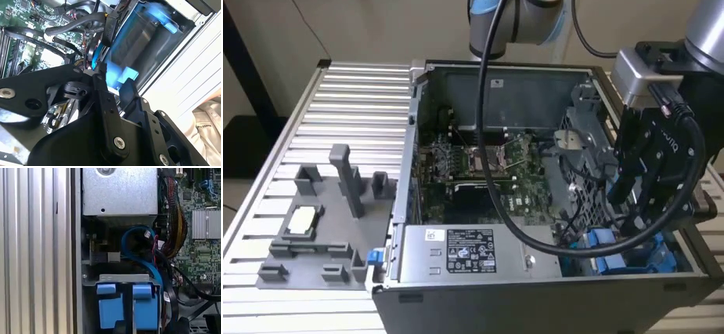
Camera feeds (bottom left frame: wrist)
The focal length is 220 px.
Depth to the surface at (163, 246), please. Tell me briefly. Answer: The surface at (163, 246) sits about 27.4 cm away.
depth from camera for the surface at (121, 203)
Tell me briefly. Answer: It's roughly 18.7 cm from the lens.
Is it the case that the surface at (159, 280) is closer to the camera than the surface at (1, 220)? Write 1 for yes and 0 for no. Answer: 1
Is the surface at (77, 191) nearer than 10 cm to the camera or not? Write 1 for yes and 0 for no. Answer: 0
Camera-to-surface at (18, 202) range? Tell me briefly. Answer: Estimated at 37.1 cm.
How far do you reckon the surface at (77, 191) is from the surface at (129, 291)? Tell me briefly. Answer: Just about 9.6 cm.
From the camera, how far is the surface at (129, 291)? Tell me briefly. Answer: Close to 20.0 cm.
